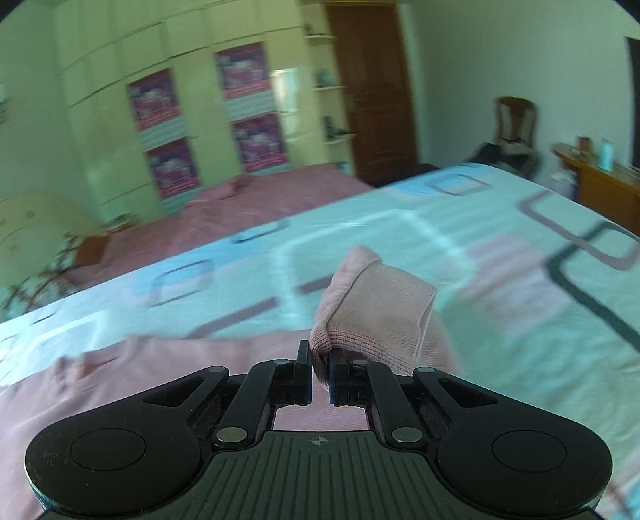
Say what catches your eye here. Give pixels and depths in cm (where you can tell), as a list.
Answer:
- wooden counter (600, 188)
- brown door (372, 92): 261.2 cm

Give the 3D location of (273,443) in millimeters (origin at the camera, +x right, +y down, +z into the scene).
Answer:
(-10, 35, 55)

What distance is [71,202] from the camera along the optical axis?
63.59 inches

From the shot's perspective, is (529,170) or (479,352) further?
(529,170)

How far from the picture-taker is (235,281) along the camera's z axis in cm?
44.0

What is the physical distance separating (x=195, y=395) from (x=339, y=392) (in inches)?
1.86

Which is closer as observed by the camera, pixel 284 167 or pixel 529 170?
pixel 529 170

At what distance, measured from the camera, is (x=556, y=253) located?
32.1 cm

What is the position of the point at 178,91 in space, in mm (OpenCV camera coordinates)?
(-1095, -1440, 1800)

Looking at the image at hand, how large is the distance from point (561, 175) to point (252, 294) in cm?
184.7

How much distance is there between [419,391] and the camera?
0.08m

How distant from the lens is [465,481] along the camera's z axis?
0.04 m

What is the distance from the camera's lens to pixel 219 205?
1.55 m

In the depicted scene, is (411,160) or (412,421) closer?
(412,421)

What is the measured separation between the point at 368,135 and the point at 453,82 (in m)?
1.06

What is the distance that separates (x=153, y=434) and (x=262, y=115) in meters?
2.47

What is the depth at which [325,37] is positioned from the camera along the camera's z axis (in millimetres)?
1939

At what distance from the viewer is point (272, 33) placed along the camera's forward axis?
1.75m
